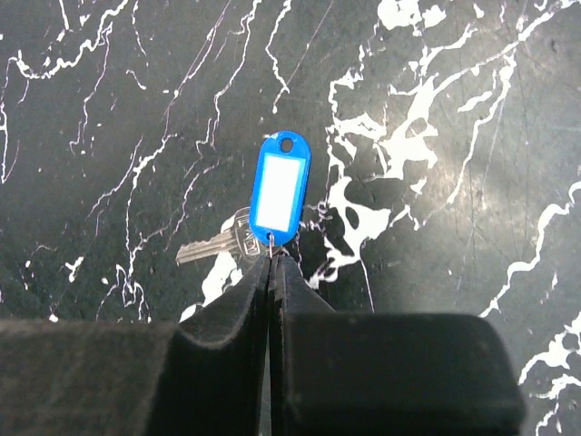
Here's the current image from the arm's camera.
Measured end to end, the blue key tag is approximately 4.5 cm.
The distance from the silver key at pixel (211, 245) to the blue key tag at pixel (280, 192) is 4.4 cm.
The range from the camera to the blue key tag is 14.9 cm.
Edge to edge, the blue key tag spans 2.2 cm.
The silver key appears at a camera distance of 16.6 cm.
